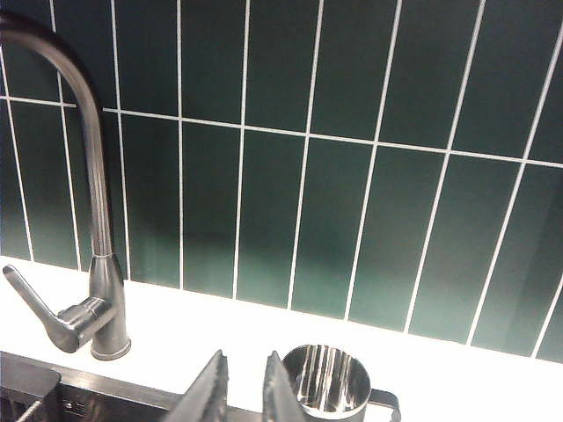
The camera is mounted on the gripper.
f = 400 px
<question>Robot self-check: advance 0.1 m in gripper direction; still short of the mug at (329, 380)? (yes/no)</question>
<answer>yes</answer>
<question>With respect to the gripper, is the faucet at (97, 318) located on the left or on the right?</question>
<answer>left</answer>
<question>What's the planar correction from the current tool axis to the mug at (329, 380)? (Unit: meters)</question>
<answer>right by 0.05 m, down by 0.27 m</answer>
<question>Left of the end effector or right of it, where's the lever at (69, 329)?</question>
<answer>left</answer>
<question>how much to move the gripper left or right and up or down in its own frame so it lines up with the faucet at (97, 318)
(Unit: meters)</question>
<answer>left by 0.21 m, down by 0.27 m</answer>
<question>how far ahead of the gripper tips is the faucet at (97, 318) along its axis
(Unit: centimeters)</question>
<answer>26 cm</answer>
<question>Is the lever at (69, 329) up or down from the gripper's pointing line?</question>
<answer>down</answer>
